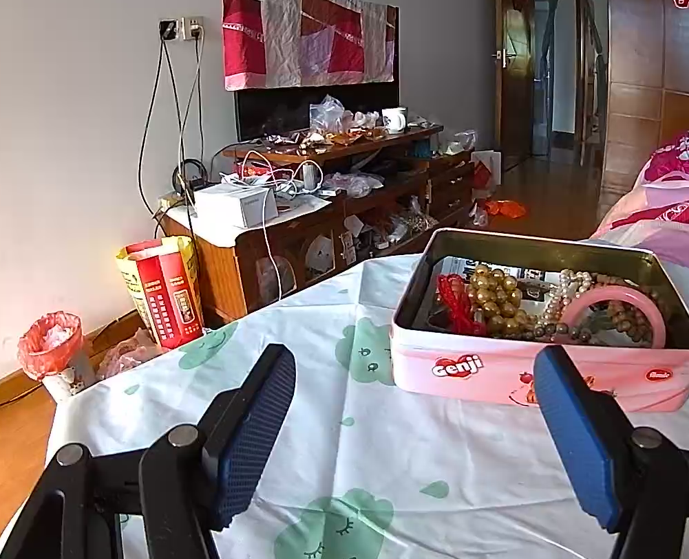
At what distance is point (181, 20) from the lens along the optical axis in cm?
120.1

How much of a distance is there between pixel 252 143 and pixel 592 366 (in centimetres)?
143.9

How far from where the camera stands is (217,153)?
147.8 cm

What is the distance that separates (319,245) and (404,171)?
0.58 m

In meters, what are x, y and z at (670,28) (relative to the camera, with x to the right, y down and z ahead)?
(2.104, -1.650, 1.799)

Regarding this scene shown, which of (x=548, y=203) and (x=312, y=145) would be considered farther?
(x=548, y=203)

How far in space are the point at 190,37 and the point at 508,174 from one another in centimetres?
261.2

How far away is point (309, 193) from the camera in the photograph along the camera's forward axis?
1.31m

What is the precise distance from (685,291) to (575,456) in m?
0.34

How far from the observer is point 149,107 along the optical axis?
1.24 m

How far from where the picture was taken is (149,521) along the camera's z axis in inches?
2.27

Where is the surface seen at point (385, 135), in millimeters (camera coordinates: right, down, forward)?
(136, -511, 1438)

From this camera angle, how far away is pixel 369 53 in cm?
165.7

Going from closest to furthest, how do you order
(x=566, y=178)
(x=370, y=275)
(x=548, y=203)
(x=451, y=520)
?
1. (x=451, y=520)
2. (x=370, y=275)
3. (x=548, y=203)
4. (x=566, y=178)

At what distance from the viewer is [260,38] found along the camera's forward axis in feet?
4.13

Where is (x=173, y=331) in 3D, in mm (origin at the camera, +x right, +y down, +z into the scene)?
(-543, 169, 1260)

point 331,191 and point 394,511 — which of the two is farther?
point 331,191

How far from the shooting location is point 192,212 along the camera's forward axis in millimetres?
1242

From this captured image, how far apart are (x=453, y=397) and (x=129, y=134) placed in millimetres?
1366

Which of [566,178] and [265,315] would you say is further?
[566,178]

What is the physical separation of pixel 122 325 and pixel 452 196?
1.55 metres

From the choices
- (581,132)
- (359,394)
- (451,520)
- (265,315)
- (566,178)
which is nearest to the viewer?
(451,520)

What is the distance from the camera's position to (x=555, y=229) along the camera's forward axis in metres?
2.03
